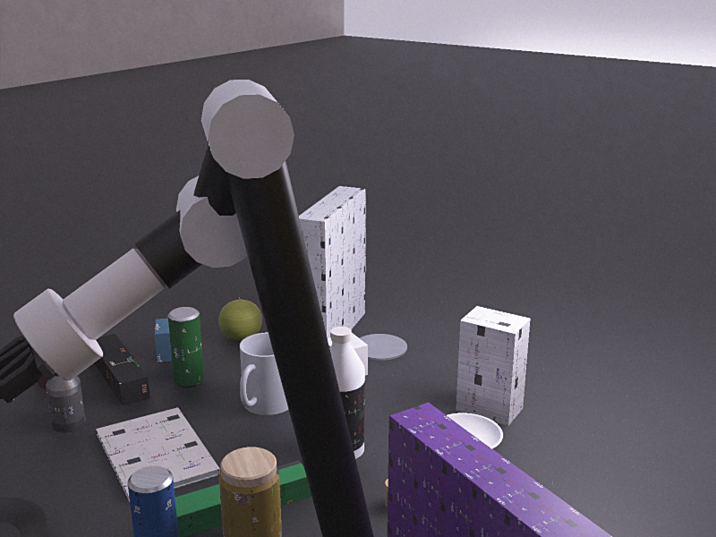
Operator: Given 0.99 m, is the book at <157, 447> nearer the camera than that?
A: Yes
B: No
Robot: B
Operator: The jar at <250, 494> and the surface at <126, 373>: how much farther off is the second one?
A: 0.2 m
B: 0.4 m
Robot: B
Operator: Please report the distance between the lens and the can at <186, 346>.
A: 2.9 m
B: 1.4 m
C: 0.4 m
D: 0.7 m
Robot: B
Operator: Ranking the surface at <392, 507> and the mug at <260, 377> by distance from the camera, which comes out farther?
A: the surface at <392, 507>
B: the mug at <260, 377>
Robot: B
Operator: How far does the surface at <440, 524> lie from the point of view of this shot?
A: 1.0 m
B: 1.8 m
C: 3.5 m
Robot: A
